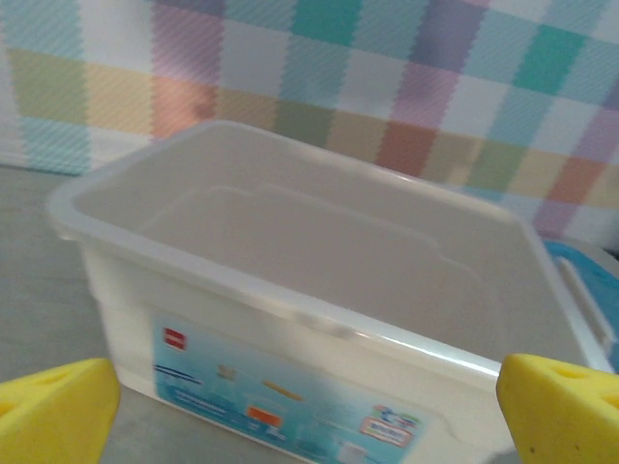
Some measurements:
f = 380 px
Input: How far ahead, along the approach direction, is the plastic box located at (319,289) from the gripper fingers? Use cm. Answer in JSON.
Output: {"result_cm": 30.2}
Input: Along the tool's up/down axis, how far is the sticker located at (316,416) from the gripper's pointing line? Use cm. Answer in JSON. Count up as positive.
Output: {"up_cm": -14.2}
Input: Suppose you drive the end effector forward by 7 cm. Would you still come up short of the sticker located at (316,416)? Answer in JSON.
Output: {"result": true}
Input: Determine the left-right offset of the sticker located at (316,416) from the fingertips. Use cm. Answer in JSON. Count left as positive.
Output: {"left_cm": -0.8}
